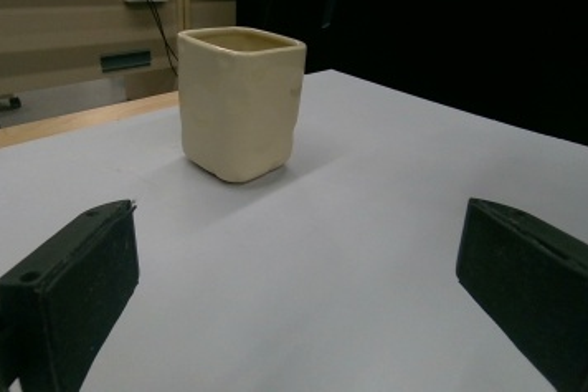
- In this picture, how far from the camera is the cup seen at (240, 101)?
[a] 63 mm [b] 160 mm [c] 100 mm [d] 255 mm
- d
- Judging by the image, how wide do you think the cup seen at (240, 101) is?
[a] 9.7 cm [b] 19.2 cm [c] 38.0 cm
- a
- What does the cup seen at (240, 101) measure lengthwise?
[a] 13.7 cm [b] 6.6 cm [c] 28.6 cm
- a
